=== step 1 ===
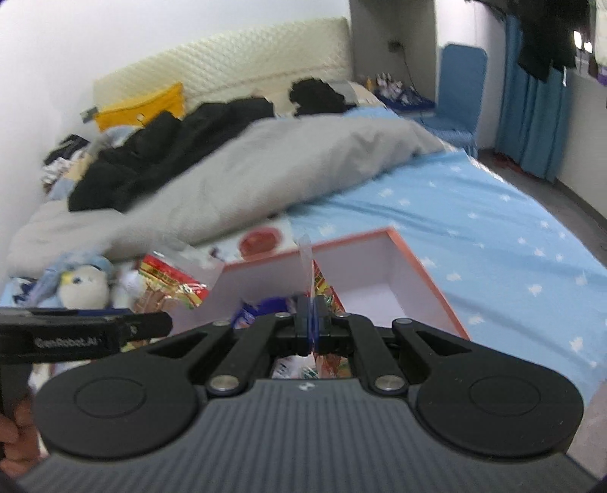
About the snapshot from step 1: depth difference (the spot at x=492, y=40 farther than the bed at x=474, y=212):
74.2 centimeters
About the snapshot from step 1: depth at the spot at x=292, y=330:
9.7 centimeters
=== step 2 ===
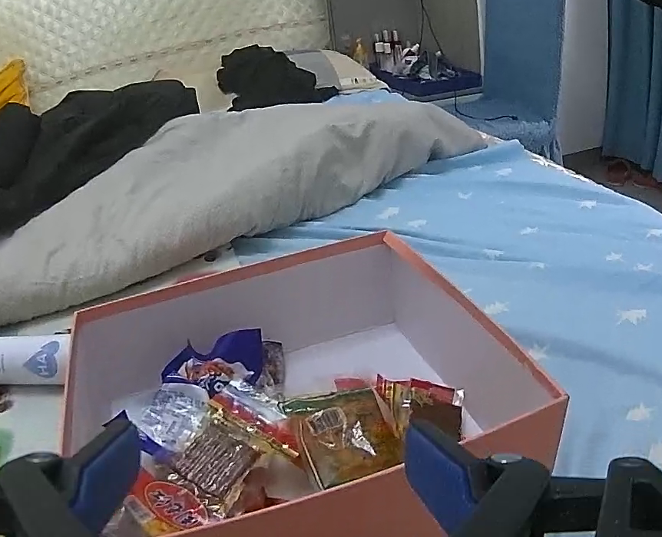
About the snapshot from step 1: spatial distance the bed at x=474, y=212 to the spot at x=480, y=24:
170.8 centimeters
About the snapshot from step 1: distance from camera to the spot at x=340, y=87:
142.0 centimeters
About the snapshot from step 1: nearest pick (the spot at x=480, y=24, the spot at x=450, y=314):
the spot at x=450, y=314
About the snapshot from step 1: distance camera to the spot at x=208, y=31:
140.0 centimeters
